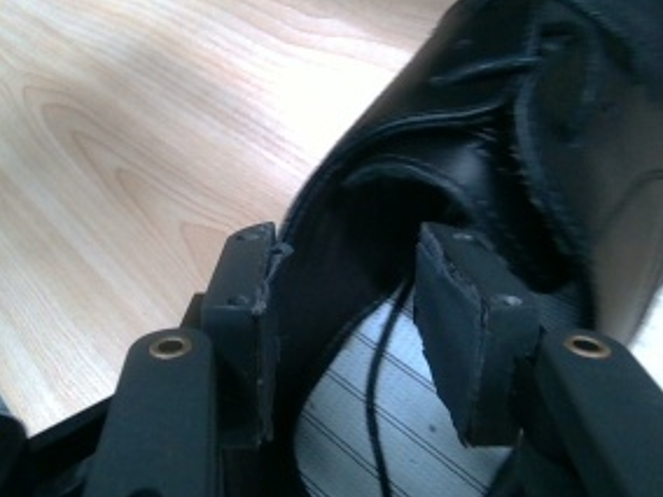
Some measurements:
From where the picture was taken, the striped insole near 363,446 is about 18.9cm away.
From where the picture was taken, the spot at 43,449 is about 6.2cm away.
From where the picture was taken, the spot at 64,472 is about 6.3cm away.
